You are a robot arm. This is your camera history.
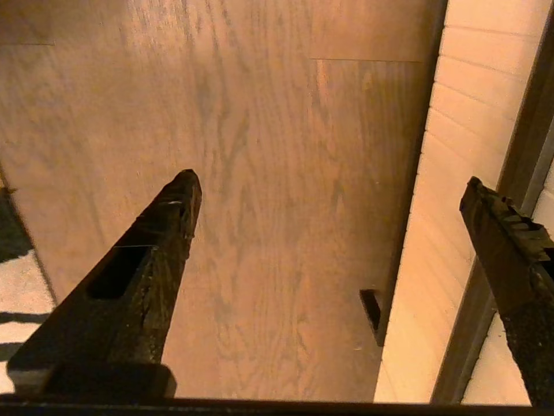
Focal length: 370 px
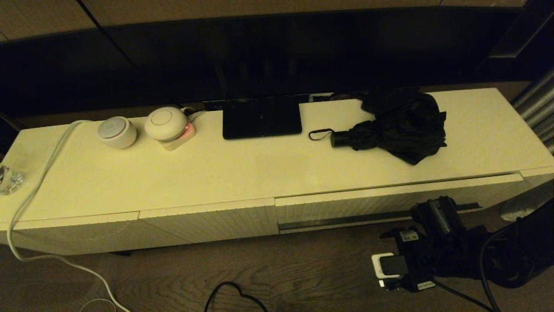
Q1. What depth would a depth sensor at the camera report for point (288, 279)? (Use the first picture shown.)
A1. 52.8 cm

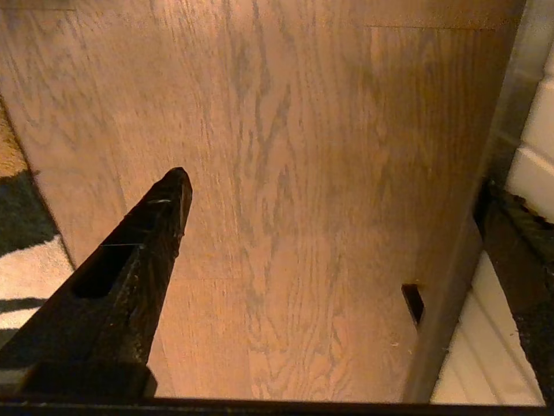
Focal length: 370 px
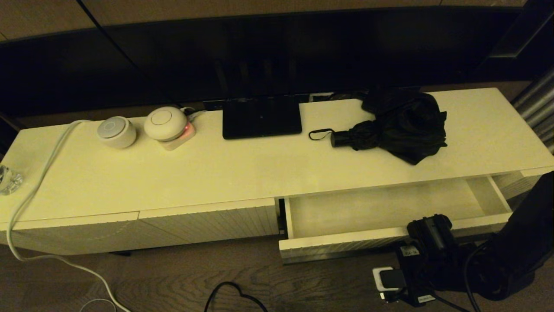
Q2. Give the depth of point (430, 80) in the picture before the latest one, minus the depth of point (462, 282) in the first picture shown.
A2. 8.8 cm

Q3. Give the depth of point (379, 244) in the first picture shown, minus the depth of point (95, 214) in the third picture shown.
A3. 7.3 cm

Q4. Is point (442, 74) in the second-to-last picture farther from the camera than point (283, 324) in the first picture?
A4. no

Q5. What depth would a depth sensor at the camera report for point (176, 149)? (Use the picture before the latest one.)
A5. 39.5 cm

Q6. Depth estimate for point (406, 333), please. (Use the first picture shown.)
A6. 37.6 cm

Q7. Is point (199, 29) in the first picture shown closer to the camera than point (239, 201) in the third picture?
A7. yes

